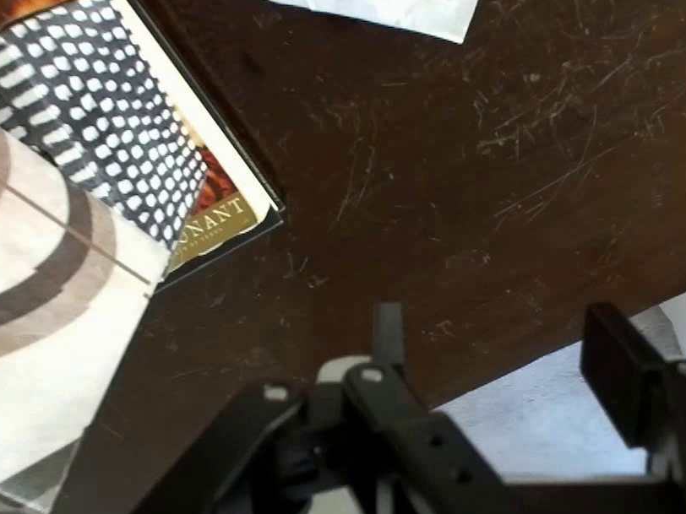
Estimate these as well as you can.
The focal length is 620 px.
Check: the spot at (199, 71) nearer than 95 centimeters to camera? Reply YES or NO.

YES

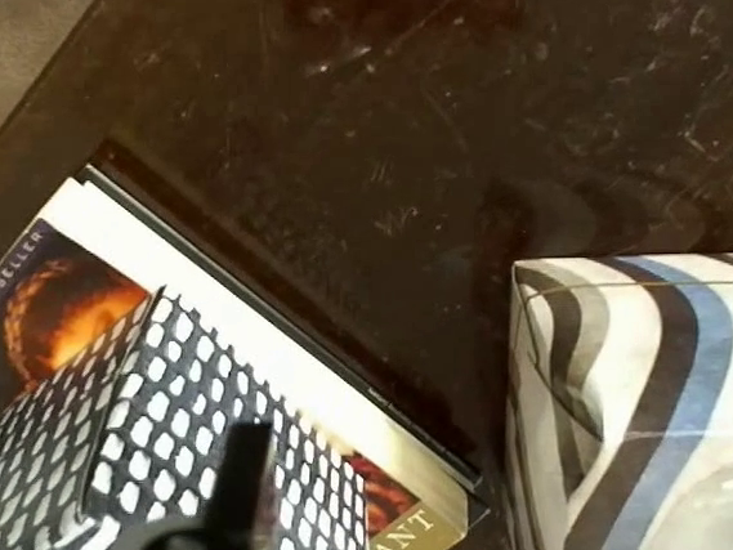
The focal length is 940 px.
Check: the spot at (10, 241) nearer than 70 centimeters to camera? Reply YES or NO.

YES

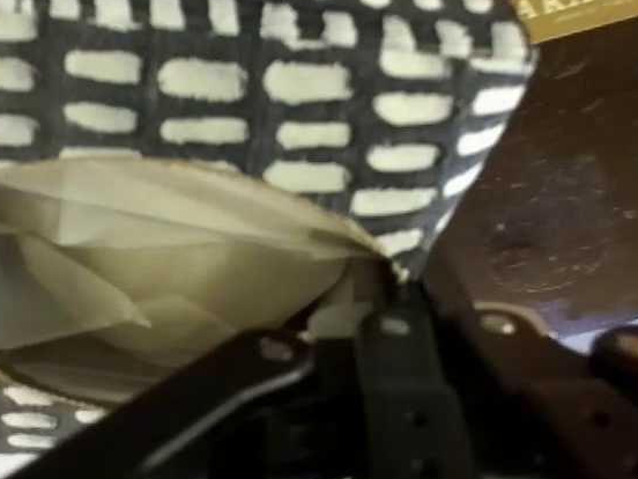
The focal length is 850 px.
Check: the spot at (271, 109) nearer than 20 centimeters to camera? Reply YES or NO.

YES

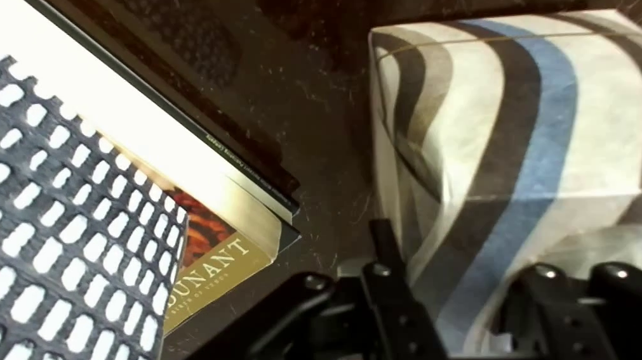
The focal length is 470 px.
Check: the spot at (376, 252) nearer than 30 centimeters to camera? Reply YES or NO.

YES

